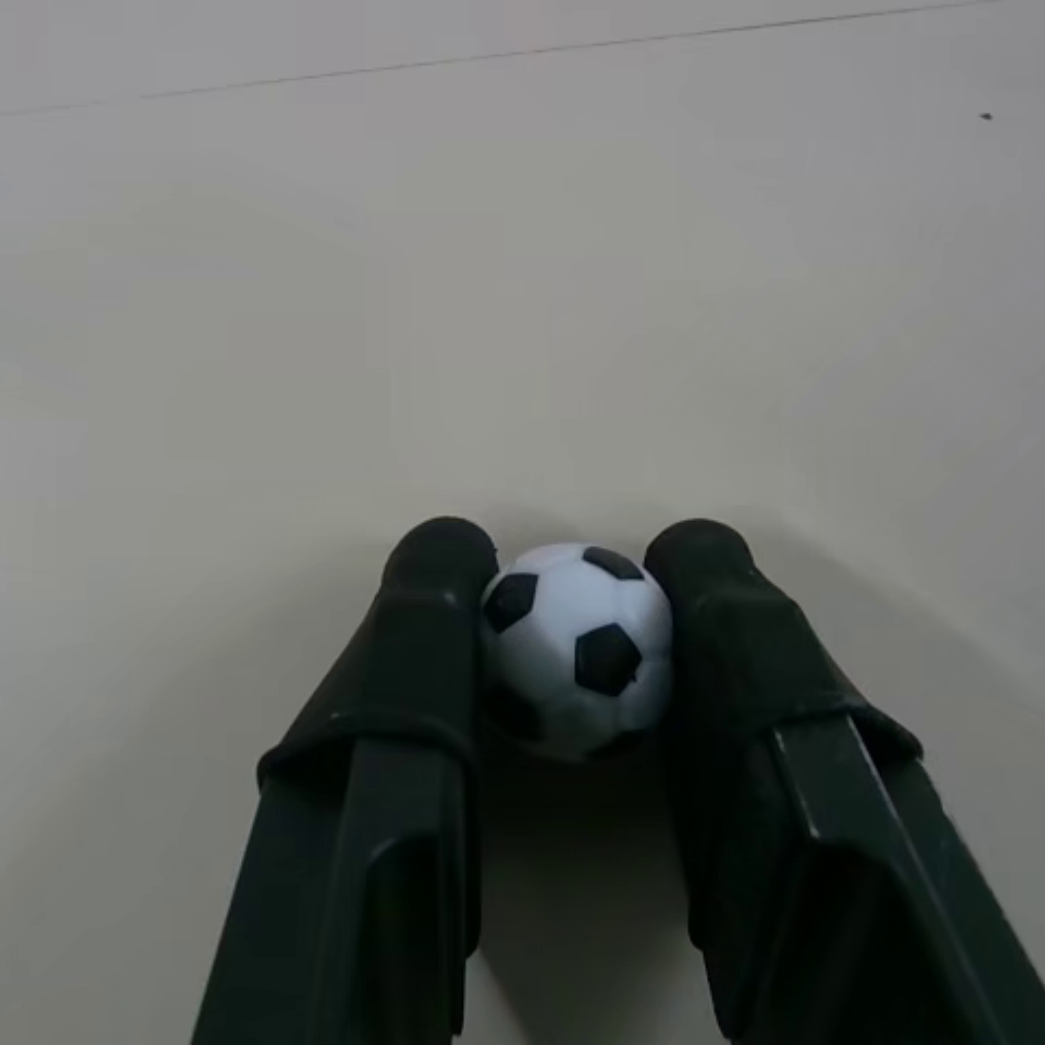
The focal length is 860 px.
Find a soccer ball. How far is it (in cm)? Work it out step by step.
Pixel: (578, 647)
Edge pixels: (576, 545), (576, 760)
Apparent size = 760 - 545 = 215 px
True size ≈ 2.0 cm
Distance from the camera = focal length * true size / apparent size = 860 * 2.0 / 215 = 8.0 cm
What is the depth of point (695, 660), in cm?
7.2
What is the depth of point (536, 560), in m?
0.083
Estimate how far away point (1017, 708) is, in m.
0.095
